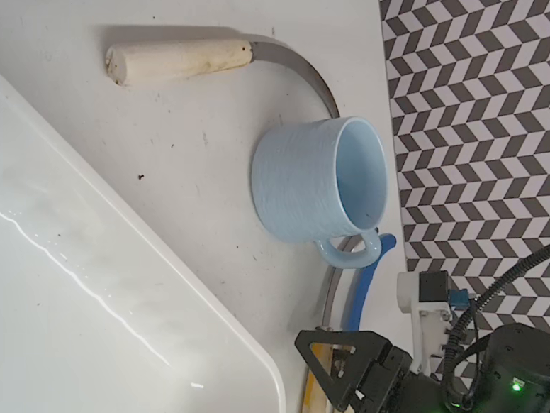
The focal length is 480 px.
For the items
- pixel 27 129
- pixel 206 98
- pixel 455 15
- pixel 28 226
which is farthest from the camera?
pixel 455 15

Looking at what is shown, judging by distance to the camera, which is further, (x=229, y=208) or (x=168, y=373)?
(x=229, y=208)

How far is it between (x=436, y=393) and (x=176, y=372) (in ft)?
0.670

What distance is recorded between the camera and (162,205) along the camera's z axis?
0.353 meters

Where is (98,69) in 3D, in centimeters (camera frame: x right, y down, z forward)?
(-11.6, -8.3, 31.8)

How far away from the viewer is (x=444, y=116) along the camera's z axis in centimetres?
66.4

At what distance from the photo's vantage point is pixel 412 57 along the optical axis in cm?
67.4

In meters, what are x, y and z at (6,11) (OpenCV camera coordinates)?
(-0.152, -0.102, 0.274)

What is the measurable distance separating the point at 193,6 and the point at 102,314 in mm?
232

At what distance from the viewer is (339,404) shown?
0.389 m

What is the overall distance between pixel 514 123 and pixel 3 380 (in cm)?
60.4

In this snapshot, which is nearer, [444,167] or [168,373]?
[168,373]

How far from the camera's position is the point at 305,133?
0.406 metres

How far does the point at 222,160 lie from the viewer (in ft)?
1.325

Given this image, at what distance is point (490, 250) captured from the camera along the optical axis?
663mm

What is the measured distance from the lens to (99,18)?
0.321 meters

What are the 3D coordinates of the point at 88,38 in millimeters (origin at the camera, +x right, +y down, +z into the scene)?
(-121, -100, 314)

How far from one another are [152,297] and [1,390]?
0.096 meters

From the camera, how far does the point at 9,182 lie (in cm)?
24.7

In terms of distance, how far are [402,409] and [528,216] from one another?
1.189 feet

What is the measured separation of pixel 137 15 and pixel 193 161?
10.5cm

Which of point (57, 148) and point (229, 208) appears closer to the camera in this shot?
point (57, 148)

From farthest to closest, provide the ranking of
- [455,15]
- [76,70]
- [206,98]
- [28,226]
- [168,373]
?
[455,15], [206,98], [168,373], [76,70], [28,226]
